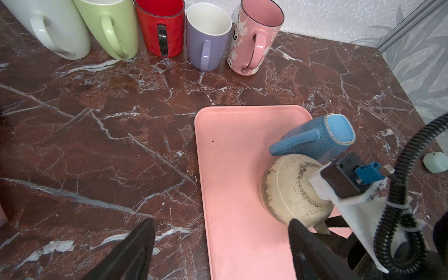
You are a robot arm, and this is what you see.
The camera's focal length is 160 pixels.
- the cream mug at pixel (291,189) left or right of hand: Right
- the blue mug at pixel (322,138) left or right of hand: Right
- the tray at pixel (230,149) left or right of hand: Right
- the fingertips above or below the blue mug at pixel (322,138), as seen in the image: Below
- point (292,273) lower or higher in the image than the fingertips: Lower
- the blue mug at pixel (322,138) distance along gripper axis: 6 inches
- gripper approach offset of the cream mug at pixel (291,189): 4 inches
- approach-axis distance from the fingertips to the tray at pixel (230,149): 8 inches
